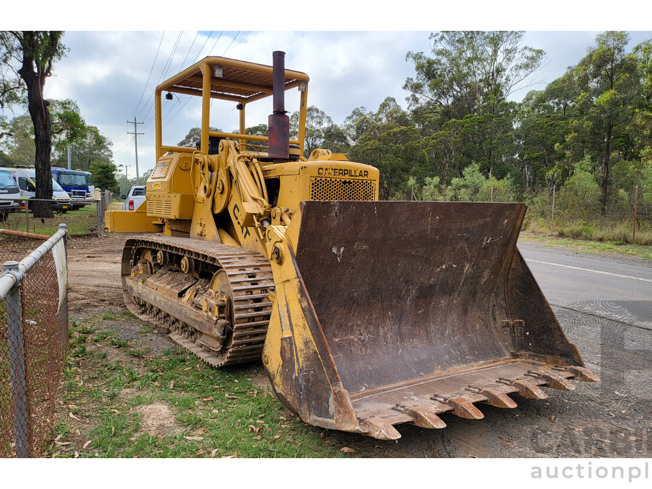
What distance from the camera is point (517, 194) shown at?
2471 centimetres

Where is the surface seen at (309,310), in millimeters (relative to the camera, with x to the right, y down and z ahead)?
(-105, 412, 3151)

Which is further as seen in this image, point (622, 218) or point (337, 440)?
point (622, 218)

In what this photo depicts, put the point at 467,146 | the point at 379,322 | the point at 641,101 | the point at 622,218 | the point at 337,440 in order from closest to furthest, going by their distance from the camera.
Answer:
the point at 337,440 < the point at 379,322 < the point at 622,218 < the point at 641,101 < the point at 467,146

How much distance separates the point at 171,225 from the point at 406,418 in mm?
4643

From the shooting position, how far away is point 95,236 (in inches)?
637

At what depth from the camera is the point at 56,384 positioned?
3861 mm

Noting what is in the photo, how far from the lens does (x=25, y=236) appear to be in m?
5.50

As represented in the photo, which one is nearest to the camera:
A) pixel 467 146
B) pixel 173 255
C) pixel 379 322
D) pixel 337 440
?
pixel 337 440

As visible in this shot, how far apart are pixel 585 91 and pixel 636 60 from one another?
6169mm

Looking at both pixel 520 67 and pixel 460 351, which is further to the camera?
pixel 520 67

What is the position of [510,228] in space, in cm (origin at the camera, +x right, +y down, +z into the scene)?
(158, -14, 435)

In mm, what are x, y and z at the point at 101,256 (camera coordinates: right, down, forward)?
(-5195, 287, 11770)

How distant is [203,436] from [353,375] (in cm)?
106

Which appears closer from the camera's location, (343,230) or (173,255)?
(343,230)

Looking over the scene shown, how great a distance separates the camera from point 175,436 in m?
3.22

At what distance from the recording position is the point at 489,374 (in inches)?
148

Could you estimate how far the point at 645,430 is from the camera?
10.8 feet

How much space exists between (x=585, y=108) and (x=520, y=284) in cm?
2204

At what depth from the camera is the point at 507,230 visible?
14.2 ft

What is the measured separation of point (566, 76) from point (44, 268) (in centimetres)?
4322

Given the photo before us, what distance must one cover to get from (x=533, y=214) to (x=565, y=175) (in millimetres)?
8745

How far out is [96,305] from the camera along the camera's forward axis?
6987mm
